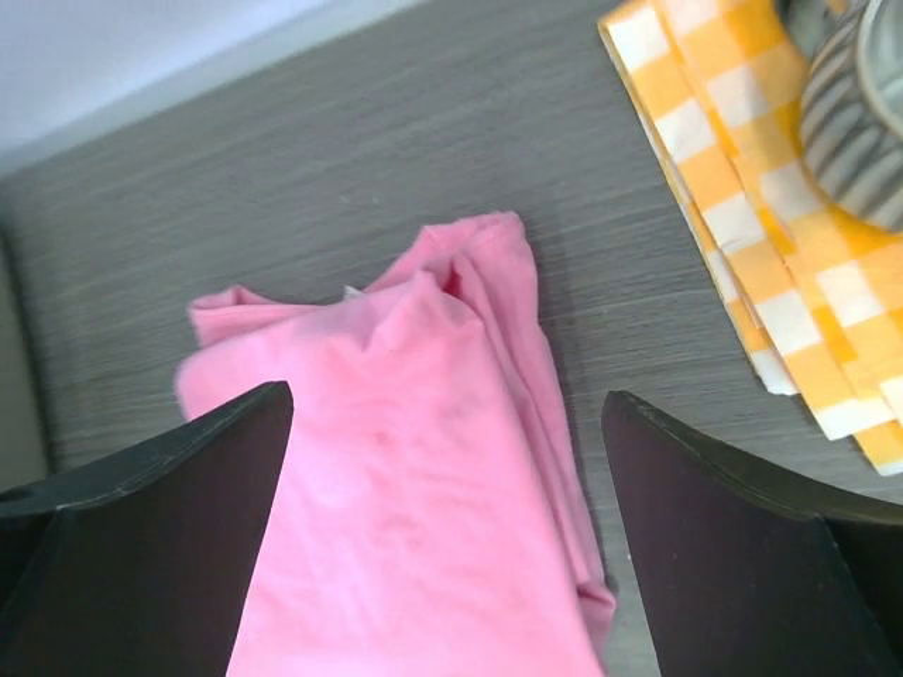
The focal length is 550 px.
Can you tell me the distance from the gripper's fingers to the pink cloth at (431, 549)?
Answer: 14.2 cm.
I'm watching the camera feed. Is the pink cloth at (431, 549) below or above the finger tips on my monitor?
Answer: Below.
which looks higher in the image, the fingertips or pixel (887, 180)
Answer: Pixel (887, 180).
